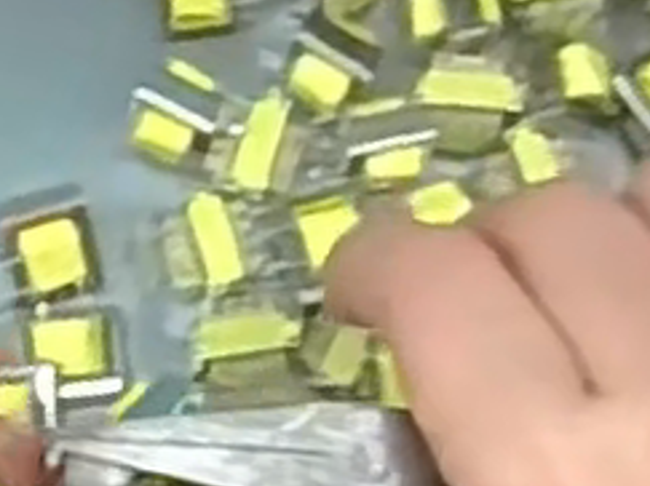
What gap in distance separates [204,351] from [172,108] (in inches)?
1.71

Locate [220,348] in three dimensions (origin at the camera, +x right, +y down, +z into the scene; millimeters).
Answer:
(-18, 18, 306)

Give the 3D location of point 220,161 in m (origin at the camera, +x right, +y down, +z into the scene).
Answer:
(-0.019, -0.015, 0.316)

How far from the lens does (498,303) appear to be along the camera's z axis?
0.766ft

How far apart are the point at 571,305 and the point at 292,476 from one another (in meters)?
0.04

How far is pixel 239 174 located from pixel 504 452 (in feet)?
0.35

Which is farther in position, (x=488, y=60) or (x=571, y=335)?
(x=488, y=60)

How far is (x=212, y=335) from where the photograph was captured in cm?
30.6

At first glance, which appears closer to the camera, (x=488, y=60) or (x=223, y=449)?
(x=223, y=449)

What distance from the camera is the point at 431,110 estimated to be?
0.32m

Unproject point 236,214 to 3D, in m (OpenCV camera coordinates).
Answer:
(-0.016, -0.005, 0.313)

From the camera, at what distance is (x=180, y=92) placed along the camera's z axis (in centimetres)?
31.3

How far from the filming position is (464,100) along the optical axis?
323 millimetres

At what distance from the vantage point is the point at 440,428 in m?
0.23

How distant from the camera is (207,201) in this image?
1.024 feet

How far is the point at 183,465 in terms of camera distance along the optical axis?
22.0 centimetres

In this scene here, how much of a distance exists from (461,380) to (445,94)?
0.349 ft

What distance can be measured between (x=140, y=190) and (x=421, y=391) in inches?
4.29

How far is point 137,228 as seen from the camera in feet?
1.06

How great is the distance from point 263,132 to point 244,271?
0.085ft
